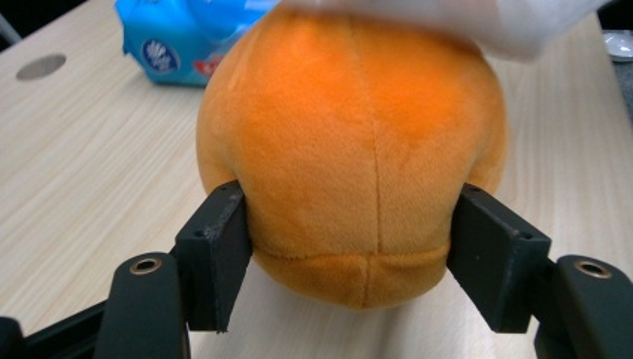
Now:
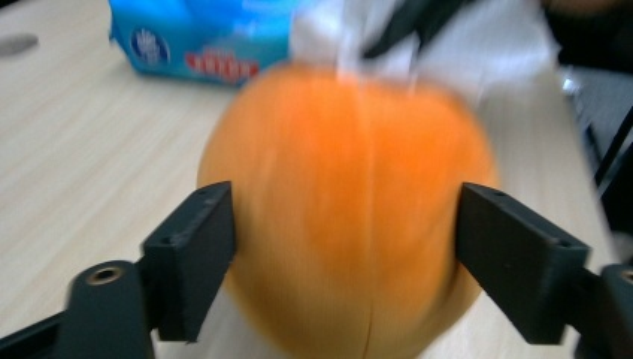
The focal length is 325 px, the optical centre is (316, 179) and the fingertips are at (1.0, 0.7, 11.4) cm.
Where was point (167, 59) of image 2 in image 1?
[177, 67]
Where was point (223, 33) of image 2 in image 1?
[226, 35]
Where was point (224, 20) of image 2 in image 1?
[225, 21]
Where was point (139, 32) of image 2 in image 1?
[150, 44]
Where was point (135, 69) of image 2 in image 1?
[150, 81]
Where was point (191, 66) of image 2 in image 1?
[201, 73]
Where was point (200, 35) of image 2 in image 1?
[206, 40]
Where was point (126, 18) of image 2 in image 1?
[136, 30]
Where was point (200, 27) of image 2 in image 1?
[204, 32]
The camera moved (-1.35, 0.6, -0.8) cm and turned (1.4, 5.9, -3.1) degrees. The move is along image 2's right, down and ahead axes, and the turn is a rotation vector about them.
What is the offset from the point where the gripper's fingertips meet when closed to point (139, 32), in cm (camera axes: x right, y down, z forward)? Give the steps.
Same point in image 1: (150, 44)
Lens distortion: small
Without the rotation = (150, 44) rotated by (-1.4, -5.9, 3.1) degrees = (115, 35)
Disparity in x = 115 - 139 = -24 px
Pixels from centre = 115 - 316 = -201 px
Depth = (focal length · move right - pixels from centre · move ahead) / disparity = (325 · (-1.35) - (-201) · (-0.8)) / (-24) = (-438.75 - 160.8) / (-24) = -599.55 / (-24) = 25.0 cm
Right of the camera ≈ -13.8 cm
Down from the camera ≈ -11.5 cm
From the fingertips = (right, down, depth) - fingertips = (-13.8, -11.5, 25.0) - (1.0, 0.7, 11.4) = (-14.8, -12.2, 13.6) cm
Between the fingers? no
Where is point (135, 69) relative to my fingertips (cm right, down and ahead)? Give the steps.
Same point in image 1: (150, 81)
Lens distortion: small
Without the rotation = (150, 81) rotated by (-1.4, -5.9, 3.1) degrees = (113, 74)
Disparity in x = 113 - 135 = -22 px
Pixels from centre = 113 - 316 = -203 px
Depth = (focal length · move right - pixels from centre · move ahead) / disparity = (325 · (-1.35) - (-203) · (-0.8)) / (-22) = (-438.75 - 162.4) / (-22) = -601.15 / (-22) = 27.3 cm
Right of the camera ≈ -15.4 cm
Down from the camera ≈ -9.3 cm
From the fingertips = (right, down, depth) - fingertips = (-15.4, -9.3, 27.3) - (1.0, 0.7, 11.4) = (-16.4, -10.0, 15.9) cm
Between the fingers? no
